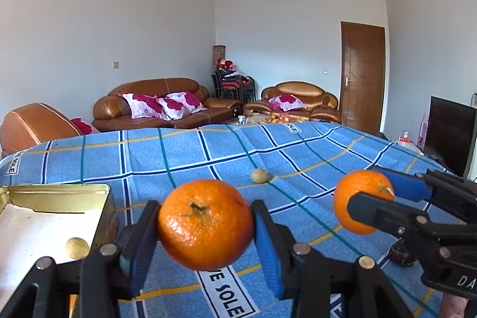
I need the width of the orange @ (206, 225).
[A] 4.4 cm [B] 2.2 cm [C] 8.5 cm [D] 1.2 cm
A
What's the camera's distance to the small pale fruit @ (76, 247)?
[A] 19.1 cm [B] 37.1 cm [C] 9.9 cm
A
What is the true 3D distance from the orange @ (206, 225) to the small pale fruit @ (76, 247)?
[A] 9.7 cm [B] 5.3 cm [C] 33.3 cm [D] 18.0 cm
D
